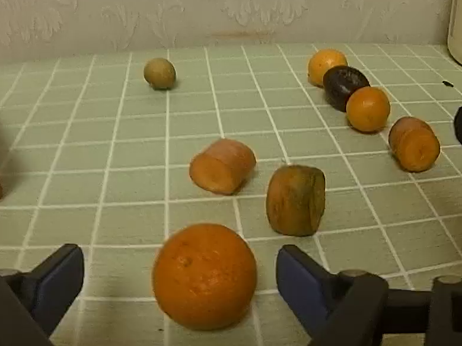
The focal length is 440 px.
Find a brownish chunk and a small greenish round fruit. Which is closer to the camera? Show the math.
Brownish chunk: pixel (295, 200), depth ≈ 20.5 cm
Small greenish round fruit: pixel (161, 73), depth ≈ 35.9 cm
Depths: 20.5 < 35.9
Answer: brownish chunk
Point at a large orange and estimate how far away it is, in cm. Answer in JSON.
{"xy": [205, 275], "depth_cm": 15.9}
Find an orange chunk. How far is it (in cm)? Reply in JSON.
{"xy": [223, 165], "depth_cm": 23.6}
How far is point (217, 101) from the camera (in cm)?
34.8
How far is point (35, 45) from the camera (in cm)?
47.0
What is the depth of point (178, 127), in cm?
31.7
